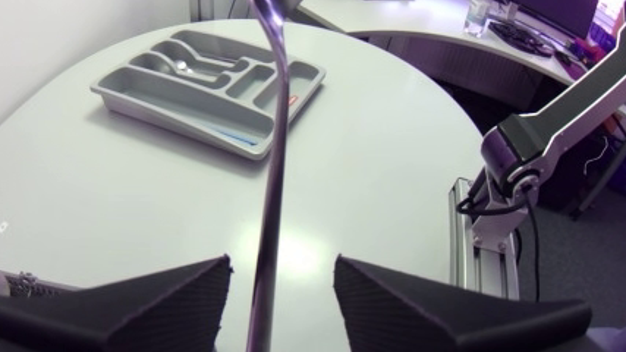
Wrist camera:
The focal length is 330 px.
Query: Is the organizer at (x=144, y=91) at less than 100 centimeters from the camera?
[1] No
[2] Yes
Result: 2
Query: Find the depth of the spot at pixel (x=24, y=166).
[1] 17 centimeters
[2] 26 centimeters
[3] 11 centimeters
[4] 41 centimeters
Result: 4
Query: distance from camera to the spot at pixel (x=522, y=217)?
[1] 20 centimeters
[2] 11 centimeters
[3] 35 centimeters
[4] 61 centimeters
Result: 3
